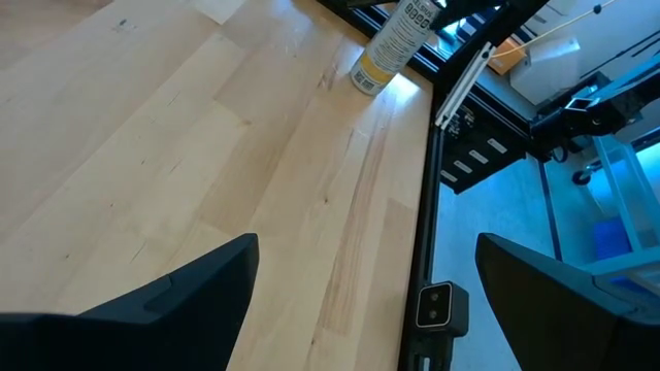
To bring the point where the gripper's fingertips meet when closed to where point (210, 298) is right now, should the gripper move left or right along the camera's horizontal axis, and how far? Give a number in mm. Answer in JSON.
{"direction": "left", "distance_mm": 38}

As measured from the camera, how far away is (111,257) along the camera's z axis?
0.818ft

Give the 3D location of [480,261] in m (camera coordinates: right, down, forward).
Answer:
(0.045, 0.022, 0.103)

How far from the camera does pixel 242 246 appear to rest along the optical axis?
93mm

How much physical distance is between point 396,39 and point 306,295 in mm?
326

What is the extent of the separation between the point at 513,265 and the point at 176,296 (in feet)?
0.261

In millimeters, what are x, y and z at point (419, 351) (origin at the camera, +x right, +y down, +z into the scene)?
(86, 163, 330)

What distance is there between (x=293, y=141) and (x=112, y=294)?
0.228 m

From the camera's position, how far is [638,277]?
5.344 ft

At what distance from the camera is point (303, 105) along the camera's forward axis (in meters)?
0.423

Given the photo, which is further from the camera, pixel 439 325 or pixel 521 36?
pixel 521 36

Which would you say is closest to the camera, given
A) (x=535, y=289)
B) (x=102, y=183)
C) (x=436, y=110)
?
(x=535, y=289)

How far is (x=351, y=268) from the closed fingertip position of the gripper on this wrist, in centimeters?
24.6

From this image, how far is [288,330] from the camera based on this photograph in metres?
0.287

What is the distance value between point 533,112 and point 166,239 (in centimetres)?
342.2

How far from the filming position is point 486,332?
150.1 cm

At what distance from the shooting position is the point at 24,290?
0.218 m

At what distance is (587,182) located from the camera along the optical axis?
2657mm

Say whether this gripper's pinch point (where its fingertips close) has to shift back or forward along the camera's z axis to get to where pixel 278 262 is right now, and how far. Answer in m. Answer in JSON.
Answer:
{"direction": "forward", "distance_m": 0.201}

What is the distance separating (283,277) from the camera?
1.005 feet

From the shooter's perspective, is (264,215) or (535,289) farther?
(264,215)

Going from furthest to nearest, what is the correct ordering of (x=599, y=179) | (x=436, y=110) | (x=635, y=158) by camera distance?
(x=599, y=179)
(x=635, y=158)
(x=436, y=110)

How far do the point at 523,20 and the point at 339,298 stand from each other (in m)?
0.488

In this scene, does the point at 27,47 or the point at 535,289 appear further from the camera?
the point at 27,47

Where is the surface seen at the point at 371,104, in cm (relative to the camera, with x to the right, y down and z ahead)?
(5.7, -12.5, 49.4)

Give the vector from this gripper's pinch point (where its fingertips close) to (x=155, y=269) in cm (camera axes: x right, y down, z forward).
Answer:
(-14.9, 4.4, 15.0)

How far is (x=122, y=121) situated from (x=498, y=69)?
10.981 ft
